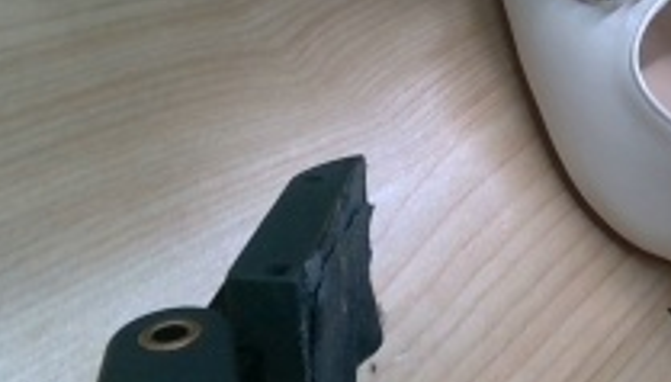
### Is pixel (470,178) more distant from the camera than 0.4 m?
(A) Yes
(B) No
(B) No

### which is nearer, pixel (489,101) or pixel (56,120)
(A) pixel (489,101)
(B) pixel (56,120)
(B) pixel (56,120)

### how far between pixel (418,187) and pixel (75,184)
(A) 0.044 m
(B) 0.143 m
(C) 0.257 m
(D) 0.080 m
(D) 0.080 m

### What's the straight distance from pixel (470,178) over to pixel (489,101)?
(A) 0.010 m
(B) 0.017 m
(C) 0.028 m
(C) 0.028 m

